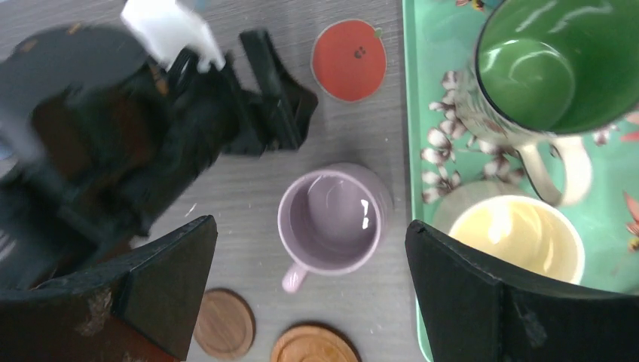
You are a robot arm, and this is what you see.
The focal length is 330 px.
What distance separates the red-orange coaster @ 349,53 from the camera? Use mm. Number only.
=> 347
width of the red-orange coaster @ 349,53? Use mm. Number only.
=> 80
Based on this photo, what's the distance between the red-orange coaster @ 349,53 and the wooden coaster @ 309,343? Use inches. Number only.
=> 13
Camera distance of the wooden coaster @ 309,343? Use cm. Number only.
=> 37
